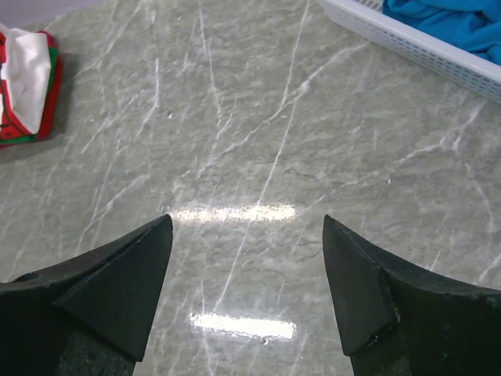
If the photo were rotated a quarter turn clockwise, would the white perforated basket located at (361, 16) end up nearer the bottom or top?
bottom
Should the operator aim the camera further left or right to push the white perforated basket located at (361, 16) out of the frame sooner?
left
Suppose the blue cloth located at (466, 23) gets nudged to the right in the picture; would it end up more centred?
no
